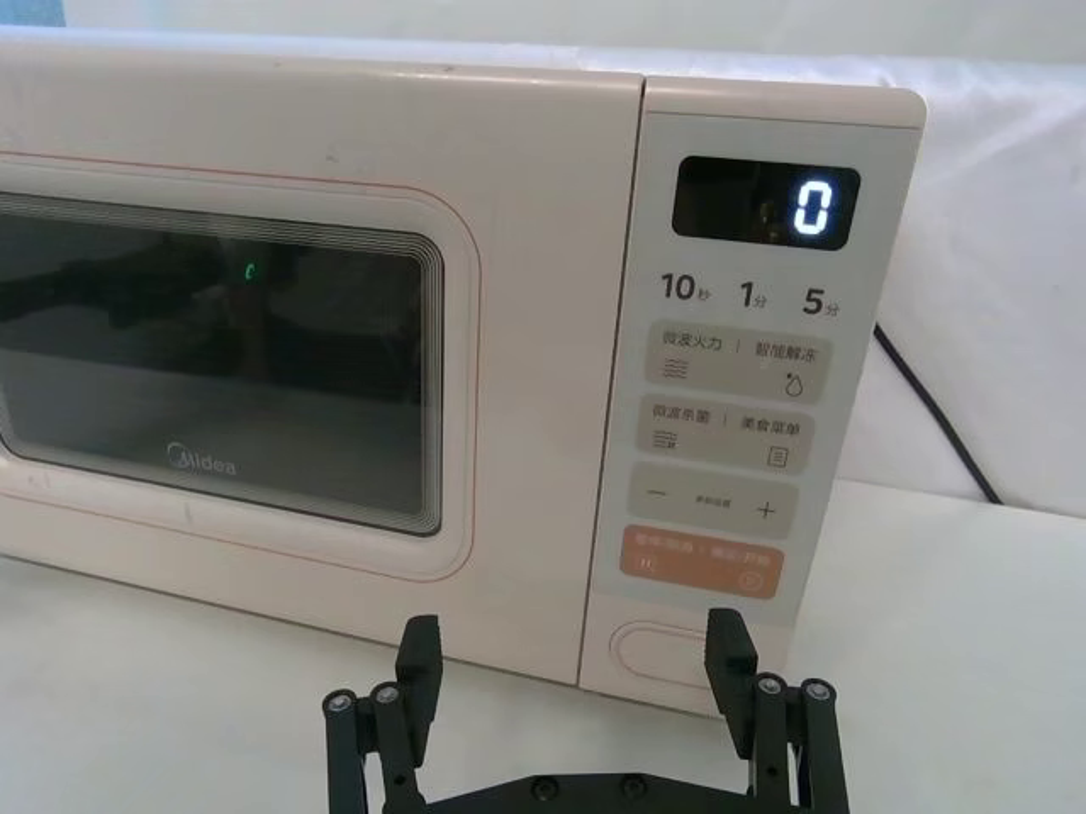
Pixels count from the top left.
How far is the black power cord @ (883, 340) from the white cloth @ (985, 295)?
68 mm
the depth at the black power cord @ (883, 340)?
481 mm
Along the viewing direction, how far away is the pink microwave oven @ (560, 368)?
234 mm
